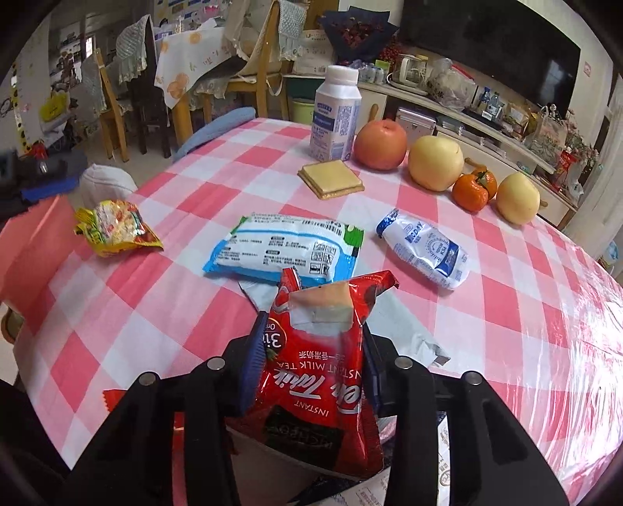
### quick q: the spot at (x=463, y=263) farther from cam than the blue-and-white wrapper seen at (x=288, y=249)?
yes

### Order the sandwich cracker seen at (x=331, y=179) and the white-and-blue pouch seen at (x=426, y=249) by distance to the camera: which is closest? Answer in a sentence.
Between the sandwich cracker seen at (x=331, y=179) and the white-and-blue pouch seen at (x=426, y=249), the lens is nearest to the white-and-blue pouch.

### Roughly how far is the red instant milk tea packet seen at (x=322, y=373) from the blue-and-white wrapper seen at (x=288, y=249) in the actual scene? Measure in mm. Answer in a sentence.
The 3D distance between the red instant milk tea packet seen at (x=322, y=373) and the blue-and-white wrapper seen at (x=288, y=249) comes to 93mm.

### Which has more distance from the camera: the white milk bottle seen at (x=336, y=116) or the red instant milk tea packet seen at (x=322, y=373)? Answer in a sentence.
Seen from the camera, of the red instant milk tea packet seen at (x=322, y=373) and the white milk bottle seen at (x=336, y=116) the further one is the white milk bottle.

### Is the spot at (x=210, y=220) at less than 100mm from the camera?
no

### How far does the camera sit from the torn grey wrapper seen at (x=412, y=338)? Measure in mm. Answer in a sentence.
The torn grey wrapper seen at (x=412, y=338) sits 136mm from the camera.

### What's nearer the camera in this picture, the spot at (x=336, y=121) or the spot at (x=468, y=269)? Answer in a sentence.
The nearer to the camera, of the spot at (x=336, y=121) and the spot at (x=468, y=269), is the spot at (x=468, y=269).

